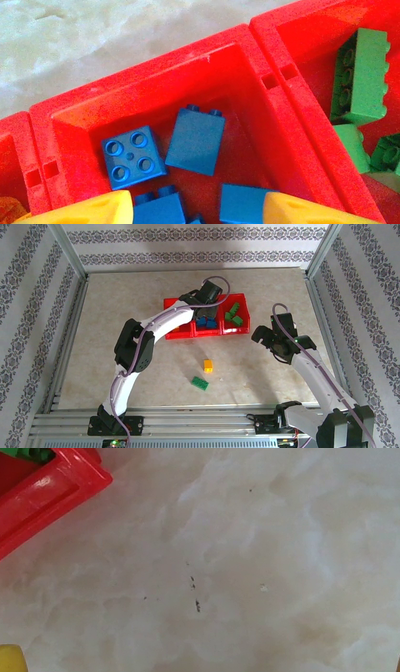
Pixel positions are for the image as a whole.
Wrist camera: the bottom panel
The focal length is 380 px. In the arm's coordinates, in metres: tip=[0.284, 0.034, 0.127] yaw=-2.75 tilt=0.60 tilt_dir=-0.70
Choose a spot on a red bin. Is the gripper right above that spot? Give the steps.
Red bin: at (10, 508)
Going straight down, the gripper lands at: (276, 600)
Error right in the picture ≈ -0.138 m
Error up in the picture ≈ 0.051 m
Picture right, in the arm's axes = (cos(yaw), sin(yaw)) = (cos(-2.75), sin(-2.75)) = (-0.924, -0.382)
Picture up, in the arm's axes = (-sin(yaw), cos(yaw)) = (0.382, -0.924)
Move = error right × picture right + error up × picture up = -0.138 × (-0.924, -0.382) + 0.051 × (0.382, -0.924) = (0.147, 0.006) m
Target = tip + move = (0.284, 0.034) + (0.147, 0.006) = (0.431, 0.040) m
Length of the move = √(0.147² + 0.006²) = 0.147 m
Lined up (within 0.02 m)? 0.147 ≥ 0.02, so no
